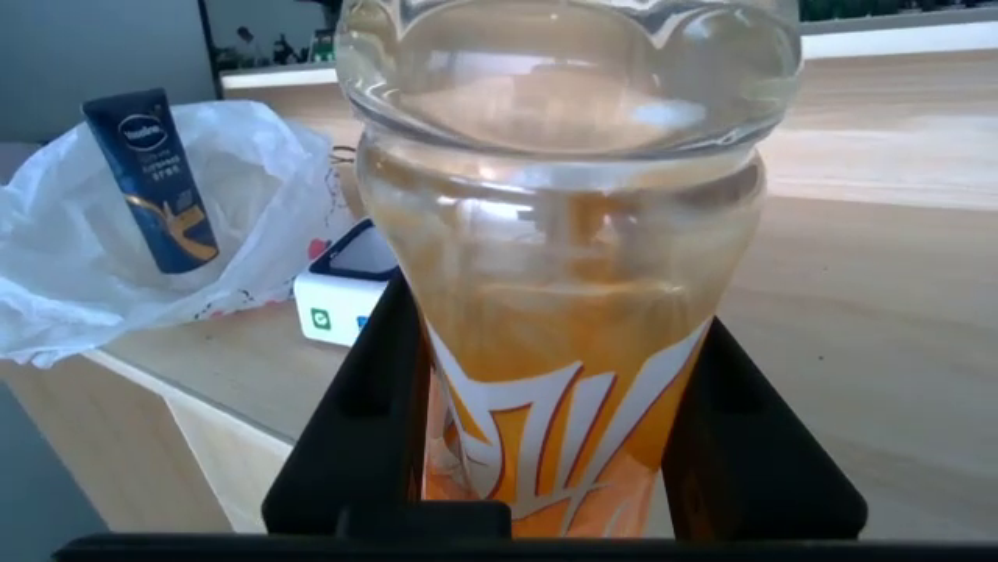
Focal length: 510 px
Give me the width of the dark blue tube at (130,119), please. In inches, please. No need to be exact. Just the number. 3
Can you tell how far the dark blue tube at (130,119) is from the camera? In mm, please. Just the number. 477
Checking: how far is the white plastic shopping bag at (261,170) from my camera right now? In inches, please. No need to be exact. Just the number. 24
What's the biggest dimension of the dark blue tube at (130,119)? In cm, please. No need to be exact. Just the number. 17
